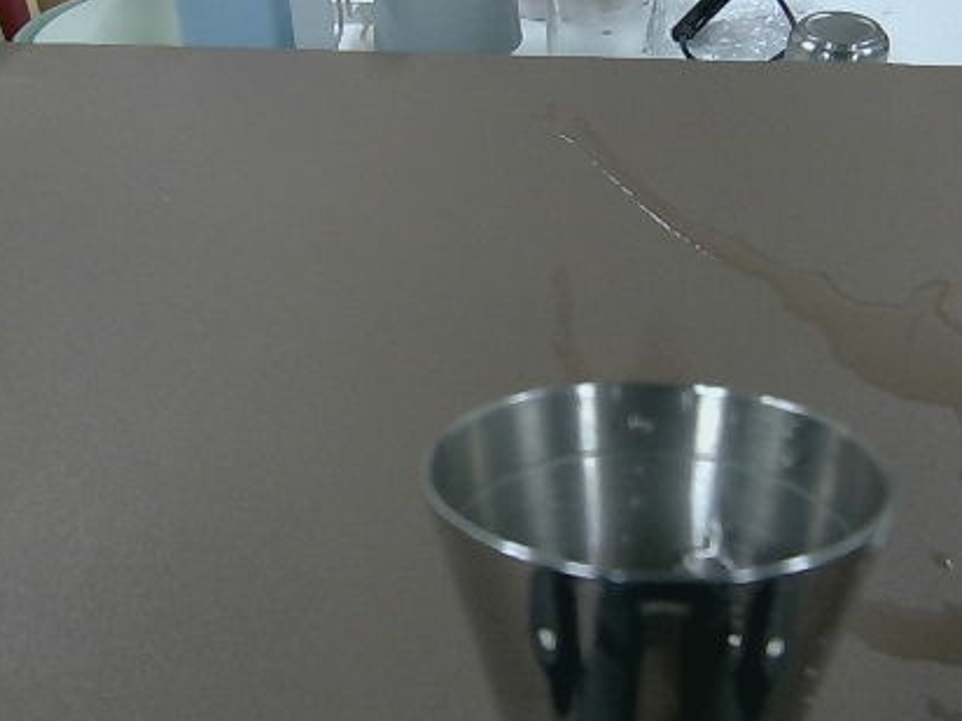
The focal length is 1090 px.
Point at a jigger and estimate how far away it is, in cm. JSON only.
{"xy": [664, 649], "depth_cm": 17.0}
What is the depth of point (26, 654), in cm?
24.0
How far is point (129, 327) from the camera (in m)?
0.330
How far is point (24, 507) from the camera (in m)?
0.274
